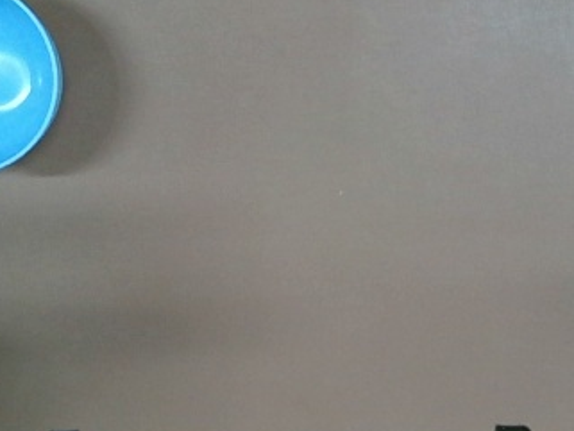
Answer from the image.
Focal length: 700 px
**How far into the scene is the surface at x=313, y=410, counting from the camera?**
roughly 22.4 inches

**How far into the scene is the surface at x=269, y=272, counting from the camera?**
roughly 21.7 inches

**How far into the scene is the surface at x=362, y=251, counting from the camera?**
roughly 21.4 inches

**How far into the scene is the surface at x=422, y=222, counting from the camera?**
roughly 21.2 inches

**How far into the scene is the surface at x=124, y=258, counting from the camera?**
roughly 21.8 inches

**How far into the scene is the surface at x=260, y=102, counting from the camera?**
roughly 20.7 inches

